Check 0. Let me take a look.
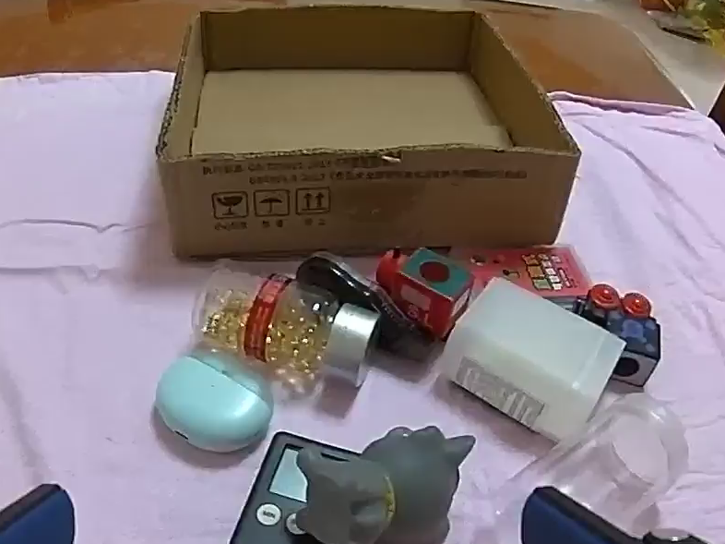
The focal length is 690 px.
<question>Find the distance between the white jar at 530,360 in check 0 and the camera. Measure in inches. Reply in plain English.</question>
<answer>Maybe 13.0 inches.</answer>
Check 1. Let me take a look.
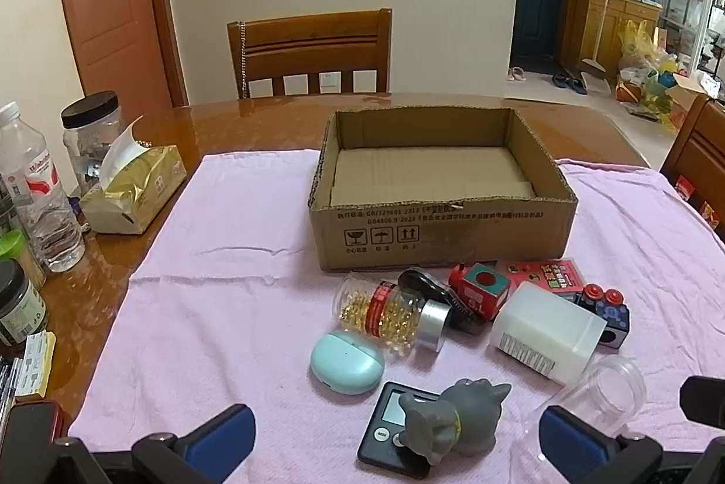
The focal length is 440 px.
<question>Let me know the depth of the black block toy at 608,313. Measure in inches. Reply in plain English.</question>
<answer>About 14.2 inches.</answer>
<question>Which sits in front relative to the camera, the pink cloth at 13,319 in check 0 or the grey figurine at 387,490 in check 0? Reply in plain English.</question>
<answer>Going with the grey figurine.</answer>
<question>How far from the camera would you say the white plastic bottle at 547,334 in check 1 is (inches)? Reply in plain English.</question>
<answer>It's 13.0 inches away.</answer>
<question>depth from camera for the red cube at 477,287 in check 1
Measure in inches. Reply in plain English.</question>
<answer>13.9 inches or so.</answer>
